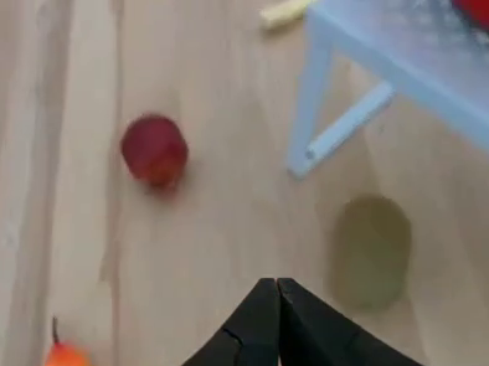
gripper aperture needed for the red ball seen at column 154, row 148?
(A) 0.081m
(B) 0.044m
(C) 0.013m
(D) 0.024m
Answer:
(B)
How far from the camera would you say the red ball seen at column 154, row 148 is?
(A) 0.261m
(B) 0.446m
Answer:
(A)
